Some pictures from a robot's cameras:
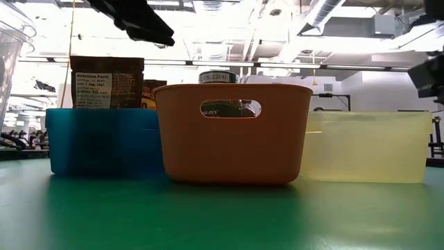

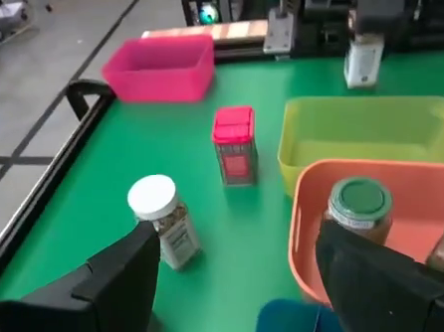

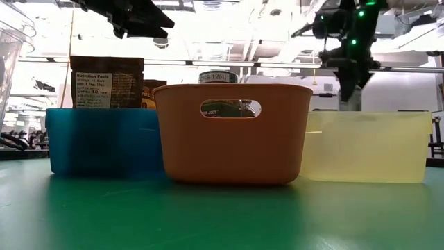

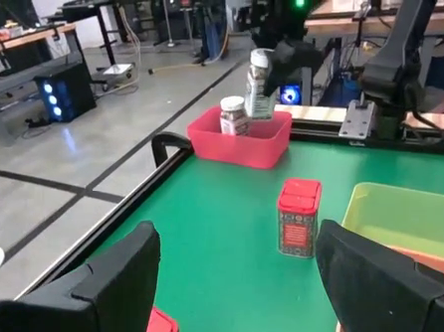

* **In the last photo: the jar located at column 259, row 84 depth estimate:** 18.7 in
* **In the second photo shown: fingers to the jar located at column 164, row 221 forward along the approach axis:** 6.9 in
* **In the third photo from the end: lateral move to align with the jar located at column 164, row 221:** 2.0 in left
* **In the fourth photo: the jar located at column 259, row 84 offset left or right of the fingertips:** 2.6 in right
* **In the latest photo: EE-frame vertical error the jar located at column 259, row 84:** 1.1 in up
